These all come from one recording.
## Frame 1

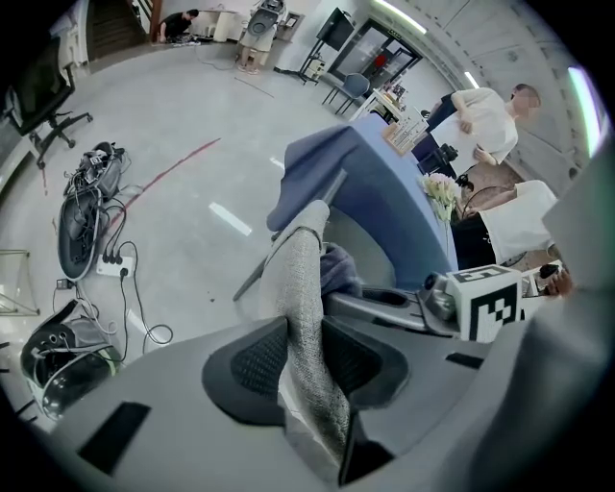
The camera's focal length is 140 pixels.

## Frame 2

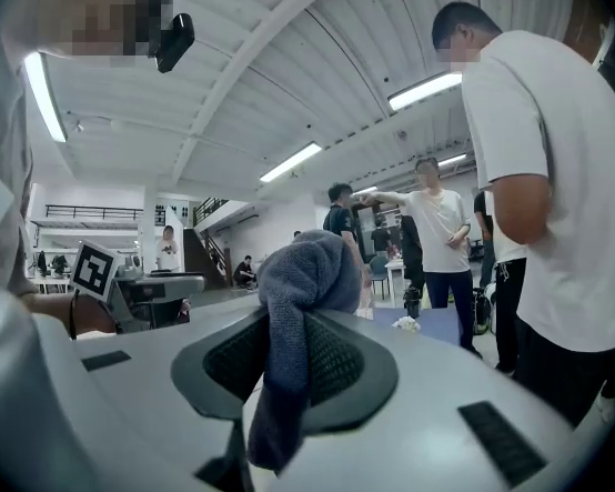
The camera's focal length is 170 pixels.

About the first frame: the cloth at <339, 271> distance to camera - 5.9 inches
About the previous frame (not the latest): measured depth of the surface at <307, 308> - 3.8 inches
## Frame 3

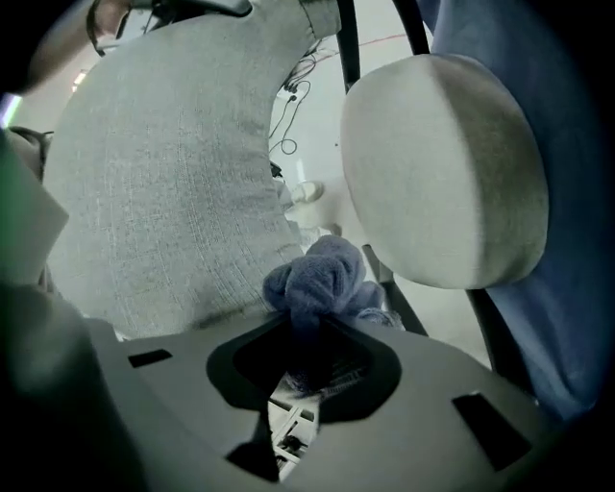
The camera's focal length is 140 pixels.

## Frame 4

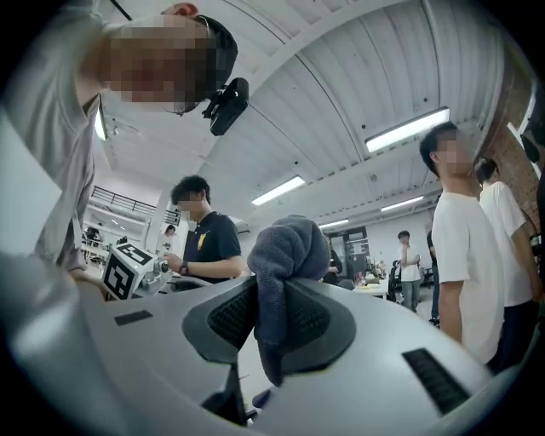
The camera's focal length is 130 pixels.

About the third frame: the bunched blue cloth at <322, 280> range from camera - 3.8 inches
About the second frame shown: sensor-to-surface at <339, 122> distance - 82.9 inches
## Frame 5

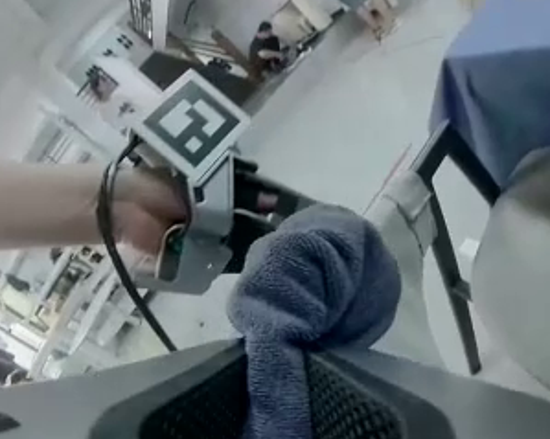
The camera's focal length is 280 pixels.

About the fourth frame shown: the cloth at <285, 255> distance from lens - 3.8 inches
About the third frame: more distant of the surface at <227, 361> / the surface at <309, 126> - the surface at <309, 126>
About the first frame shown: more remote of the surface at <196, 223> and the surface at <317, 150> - the surface at <196, 223>
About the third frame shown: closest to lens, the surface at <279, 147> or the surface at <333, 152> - the surface at <333, 152>
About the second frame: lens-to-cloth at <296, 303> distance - 3.8 inches
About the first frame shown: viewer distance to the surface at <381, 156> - 10.0 inches
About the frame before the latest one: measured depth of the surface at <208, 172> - 93.3 inches
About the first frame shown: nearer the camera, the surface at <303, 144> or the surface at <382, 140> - the surface at <303, 144>
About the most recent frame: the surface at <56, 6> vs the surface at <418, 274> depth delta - 68.4 inches
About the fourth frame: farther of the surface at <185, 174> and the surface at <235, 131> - the surface at <185, 174>
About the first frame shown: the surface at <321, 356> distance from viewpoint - 3.5 inches
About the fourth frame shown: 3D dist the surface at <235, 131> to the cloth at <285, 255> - 78.2 inches
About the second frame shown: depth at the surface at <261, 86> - 50.0 inches
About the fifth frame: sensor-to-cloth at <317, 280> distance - 3.9 inches
